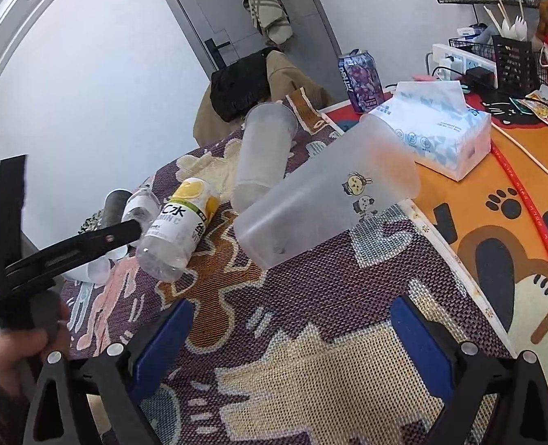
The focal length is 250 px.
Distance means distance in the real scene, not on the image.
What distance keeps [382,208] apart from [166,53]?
1757 millimetres

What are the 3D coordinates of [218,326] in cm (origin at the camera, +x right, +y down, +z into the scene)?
(-5.1, 9.5, 21.2)

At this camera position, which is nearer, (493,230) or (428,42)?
(493,230)

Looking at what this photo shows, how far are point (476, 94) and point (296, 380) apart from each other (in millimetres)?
540

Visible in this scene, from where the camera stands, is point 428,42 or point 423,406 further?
point 428,42

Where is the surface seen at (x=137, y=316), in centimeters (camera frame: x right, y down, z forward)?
(-17.5, 11.8, 26.9)

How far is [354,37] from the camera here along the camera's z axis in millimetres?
1124

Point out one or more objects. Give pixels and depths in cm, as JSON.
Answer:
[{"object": "woven cloth", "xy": [332, 313], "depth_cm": 17.5}, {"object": "tissue pack", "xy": [438, 134], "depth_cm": 19.8}]

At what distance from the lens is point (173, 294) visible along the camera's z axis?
0.886 feet

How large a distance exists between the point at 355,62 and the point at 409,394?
436mm

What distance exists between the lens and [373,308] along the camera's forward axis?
16.2 centimetres

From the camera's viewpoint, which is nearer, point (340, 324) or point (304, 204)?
point (340, 324)

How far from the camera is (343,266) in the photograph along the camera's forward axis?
200 mm

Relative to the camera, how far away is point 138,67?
1.289 meters

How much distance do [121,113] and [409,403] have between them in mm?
2020

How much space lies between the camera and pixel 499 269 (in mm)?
133

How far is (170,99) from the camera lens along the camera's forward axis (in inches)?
58.40

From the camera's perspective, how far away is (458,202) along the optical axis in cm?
19.4
